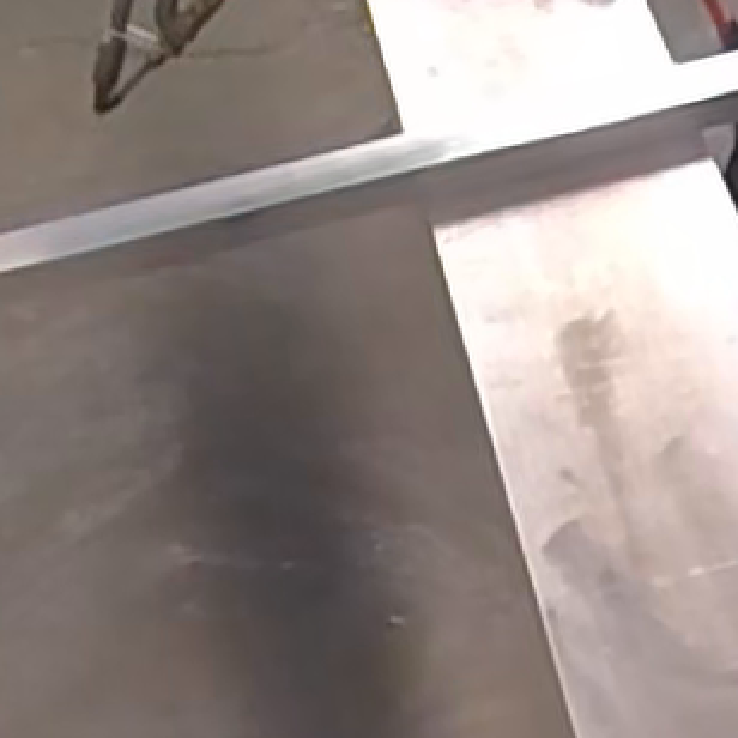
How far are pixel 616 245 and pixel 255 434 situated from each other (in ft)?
2.941

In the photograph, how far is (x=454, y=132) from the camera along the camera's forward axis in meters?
0.791

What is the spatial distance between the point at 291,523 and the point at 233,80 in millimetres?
622

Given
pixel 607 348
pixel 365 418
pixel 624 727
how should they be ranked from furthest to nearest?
1. pixel 365 418
2. pixel 607 348
3. pixel 624 727

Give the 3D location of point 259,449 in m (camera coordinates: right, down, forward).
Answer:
(-0.117, 0.087, 1.613)

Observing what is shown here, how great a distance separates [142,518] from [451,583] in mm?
335

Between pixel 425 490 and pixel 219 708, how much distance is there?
311mm

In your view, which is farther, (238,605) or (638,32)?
(238,605)

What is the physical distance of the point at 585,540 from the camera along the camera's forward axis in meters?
0.666

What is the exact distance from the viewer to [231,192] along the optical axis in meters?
0.770

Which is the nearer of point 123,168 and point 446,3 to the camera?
point 446,3

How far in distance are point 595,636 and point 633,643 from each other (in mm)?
17

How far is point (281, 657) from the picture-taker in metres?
1.471

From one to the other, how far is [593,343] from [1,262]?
300mm

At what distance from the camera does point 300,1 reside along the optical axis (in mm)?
1988

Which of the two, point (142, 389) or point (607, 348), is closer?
point (607, 348)

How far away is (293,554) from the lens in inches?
60.51

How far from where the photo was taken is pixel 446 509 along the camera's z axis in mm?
1549

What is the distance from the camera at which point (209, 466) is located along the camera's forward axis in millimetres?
1607

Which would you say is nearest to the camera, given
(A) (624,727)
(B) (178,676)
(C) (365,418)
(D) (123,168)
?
(A) (624,727)

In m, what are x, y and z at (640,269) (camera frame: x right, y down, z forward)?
(0.137, -0.050, 0.760)

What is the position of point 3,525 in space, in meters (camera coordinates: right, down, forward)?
(-0.382, 0.165, 1.574)

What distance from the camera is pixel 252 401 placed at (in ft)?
5.435
